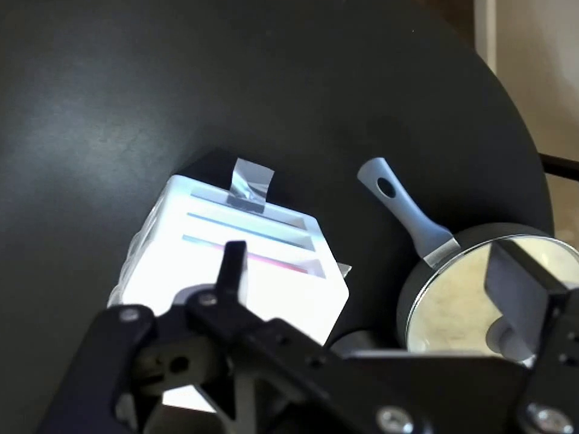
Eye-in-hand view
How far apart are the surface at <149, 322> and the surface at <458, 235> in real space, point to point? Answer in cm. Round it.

55

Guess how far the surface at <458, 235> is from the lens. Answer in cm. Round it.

59

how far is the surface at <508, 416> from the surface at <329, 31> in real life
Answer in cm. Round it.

48

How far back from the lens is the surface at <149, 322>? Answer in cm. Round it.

11

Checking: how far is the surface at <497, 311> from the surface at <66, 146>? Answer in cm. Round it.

57

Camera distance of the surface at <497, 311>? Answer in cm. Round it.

58

